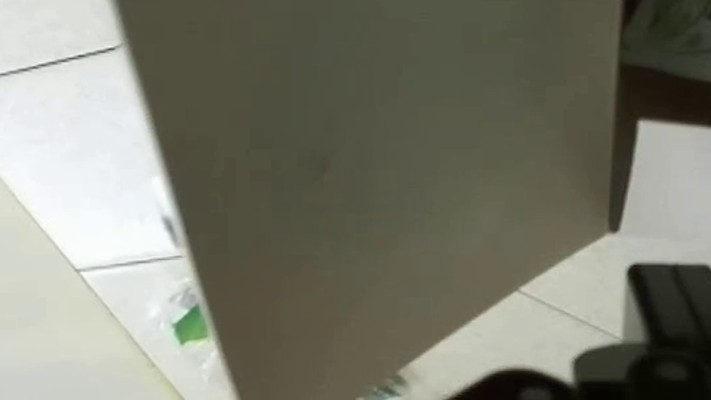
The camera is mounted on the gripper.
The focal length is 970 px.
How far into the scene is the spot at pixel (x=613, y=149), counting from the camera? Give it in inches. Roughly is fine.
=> It's about 8 in away.
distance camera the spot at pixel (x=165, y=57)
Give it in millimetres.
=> I'd estimate 105 mm.
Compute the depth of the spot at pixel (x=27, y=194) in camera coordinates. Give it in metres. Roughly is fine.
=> 0.47 m from the camera.
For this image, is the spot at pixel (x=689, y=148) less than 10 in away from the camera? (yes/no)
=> yes
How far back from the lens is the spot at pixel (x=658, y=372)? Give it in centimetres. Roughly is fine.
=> Around 12 cm.
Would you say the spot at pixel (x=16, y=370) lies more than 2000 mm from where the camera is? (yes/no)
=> no
